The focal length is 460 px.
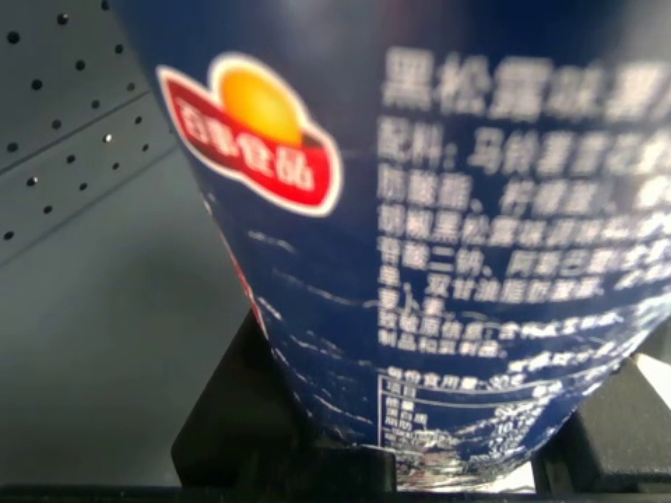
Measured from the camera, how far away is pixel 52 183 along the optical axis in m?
0.28

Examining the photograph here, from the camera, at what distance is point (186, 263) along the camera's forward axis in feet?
0.99

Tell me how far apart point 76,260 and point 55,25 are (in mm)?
132

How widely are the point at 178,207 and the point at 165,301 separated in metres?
0.08

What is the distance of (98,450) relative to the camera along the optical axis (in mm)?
225

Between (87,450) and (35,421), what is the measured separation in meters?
0.04

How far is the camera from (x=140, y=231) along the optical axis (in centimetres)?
31.5

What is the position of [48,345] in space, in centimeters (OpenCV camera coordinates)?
(-15.9, 5.3, 26.5)

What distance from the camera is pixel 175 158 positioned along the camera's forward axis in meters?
0.35

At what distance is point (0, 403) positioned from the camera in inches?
9.60

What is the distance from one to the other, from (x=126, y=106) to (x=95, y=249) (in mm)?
91

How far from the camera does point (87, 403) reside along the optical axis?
24.5 centimetres

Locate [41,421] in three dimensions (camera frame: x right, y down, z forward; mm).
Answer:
(-146, 84, 237)

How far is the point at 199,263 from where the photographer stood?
30.1 centimetres

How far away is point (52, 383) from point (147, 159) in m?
0.16

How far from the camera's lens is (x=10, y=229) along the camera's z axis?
27.1 centimetres

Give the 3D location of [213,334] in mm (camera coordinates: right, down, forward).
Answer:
(-69, 48, 268)

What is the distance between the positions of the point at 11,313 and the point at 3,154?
0.287 feet
